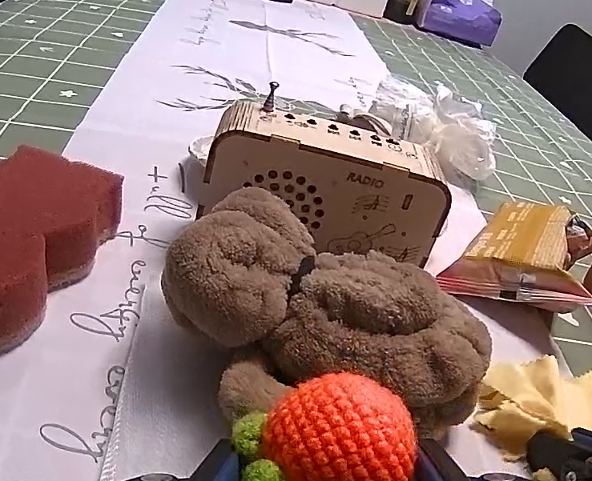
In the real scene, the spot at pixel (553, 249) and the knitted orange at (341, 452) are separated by 9.3 in, point to point.
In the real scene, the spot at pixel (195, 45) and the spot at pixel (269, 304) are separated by 18.6 in, point to point.
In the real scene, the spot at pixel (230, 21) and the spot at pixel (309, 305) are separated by 24.3 in, point to point.
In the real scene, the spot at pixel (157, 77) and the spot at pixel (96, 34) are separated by 5.3 in, point to point.
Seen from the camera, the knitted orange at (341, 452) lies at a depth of 4.9 in.
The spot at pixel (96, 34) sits 22.7 in from the camera.
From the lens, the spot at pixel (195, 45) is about 23.9 in away.
